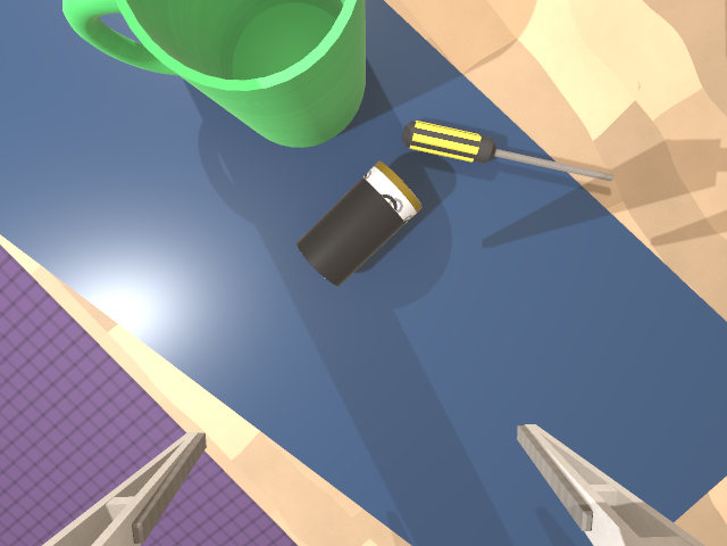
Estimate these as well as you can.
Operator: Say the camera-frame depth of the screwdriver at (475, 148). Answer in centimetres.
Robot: ~19.2 centimetres.
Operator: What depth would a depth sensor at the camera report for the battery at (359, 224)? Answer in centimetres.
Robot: ~18.0 centimetres.
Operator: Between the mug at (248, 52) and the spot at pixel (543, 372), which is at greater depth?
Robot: The spot at pixel (543, 372).
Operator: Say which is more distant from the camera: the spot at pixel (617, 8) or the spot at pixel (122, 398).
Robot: The spot at pixel (122, 398).
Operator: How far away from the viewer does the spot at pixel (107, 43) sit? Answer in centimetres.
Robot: ~14.6 centimetres.
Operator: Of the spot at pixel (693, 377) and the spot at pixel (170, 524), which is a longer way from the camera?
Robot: The spot at pixel (170, 524).
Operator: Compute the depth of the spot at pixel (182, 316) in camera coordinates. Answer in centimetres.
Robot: ~22.3 centimetres.
